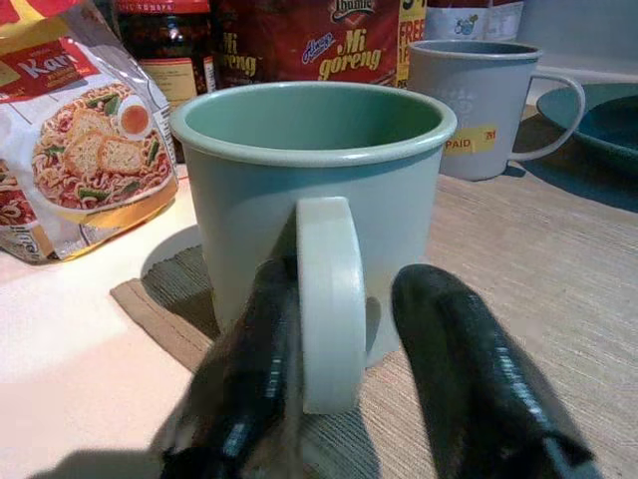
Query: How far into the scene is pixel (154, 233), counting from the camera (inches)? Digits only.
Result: 8.8
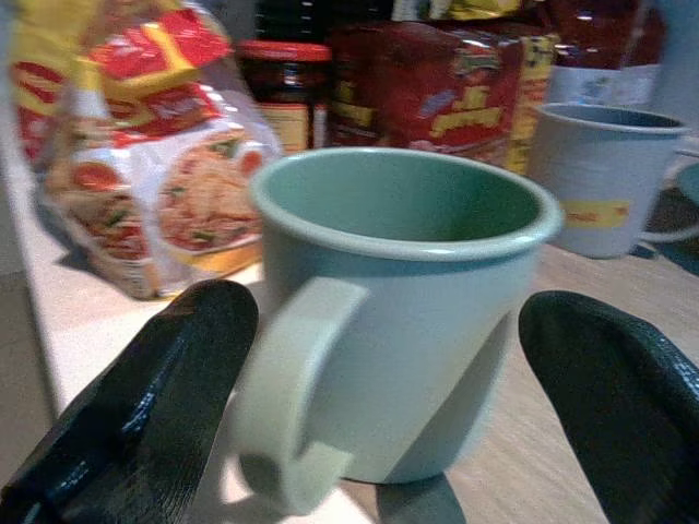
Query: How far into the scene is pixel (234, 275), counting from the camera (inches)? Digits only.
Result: 9.4
